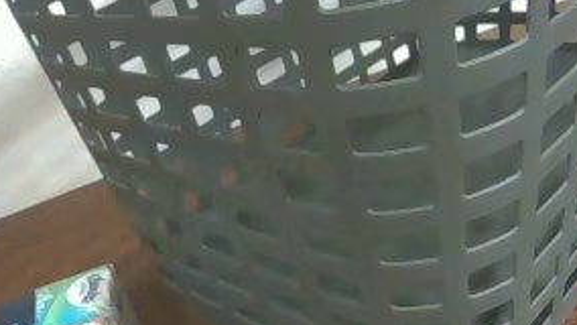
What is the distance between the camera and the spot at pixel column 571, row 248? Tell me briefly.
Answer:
It's 28.4 cm away.
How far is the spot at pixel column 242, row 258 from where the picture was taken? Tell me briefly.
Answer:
I'd estimate 28.4 cm.
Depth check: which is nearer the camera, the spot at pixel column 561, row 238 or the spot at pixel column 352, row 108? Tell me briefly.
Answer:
The spot at pixel column 352, row 108 is closer.
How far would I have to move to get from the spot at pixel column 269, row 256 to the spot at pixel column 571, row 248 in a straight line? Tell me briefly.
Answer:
Straight line: 12.9 cm.
